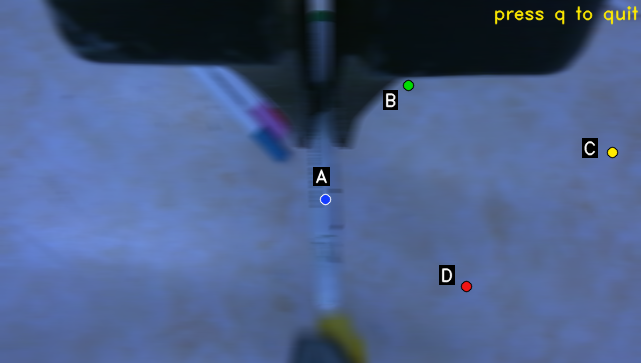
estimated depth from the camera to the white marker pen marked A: 12.0 cm
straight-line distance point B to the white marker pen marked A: 20.7 cm
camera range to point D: 32.0 cm
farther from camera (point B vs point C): point C
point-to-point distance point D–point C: 19.7 cm
